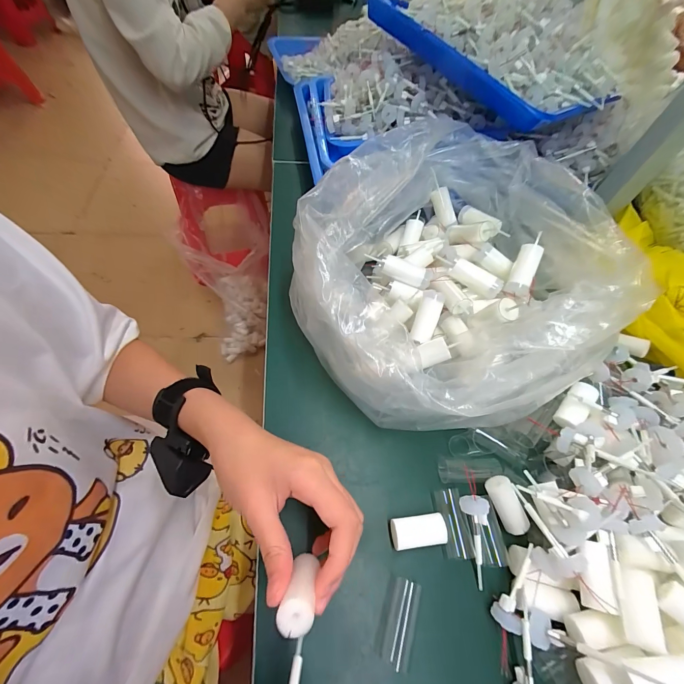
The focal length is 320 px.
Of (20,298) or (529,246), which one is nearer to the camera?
(20,298)

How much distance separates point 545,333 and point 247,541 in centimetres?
39.9

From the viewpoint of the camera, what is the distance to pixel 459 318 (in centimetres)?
30.8

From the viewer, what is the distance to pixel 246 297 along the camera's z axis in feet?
3.930

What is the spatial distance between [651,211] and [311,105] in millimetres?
541

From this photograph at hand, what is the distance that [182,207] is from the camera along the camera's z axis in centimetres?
102.2

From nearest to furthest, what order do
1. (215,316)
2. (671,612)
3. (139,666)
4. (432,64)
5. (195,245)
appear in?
(671,612), (139,666), (432,64), (195,245), (215,316)

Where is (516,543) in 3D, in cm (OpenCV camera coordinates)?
(13.8, 15.9, 25.3)

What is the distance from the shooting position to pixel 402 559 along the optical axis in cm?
25.1

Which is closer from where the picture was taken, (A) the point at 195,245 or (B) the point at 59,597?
(B) the point at 59,597

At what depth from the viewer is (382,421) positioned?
291 millimetres

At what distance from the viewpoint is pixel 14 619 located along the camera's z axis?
23.6cm

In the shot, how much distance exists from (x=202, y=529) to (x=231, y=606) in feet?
0.325

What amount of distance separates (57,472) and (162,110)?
0.852 m

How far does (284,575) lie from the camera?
0.609ft

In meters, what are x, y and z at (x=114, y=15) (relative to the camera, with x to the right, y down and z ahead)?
(-0.421, -0.605, 0.592)

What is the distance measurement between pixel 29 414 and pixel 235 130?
93.0 cm

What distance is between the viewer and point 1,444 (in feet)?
0.679

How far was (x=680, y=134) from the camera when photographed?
0.340 metres

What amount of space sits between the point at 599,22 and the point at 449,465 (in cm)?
78.6

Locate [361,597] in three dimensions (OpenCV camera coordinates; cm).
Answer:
(1.4, 18.7, 23.4)

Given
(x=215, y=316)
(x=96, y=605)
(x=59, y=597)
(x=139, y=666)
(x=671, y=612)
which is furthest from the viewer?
(x=215, y=316)

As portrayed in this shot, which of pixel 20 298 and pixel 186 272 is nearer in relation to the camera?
pixel 20 298
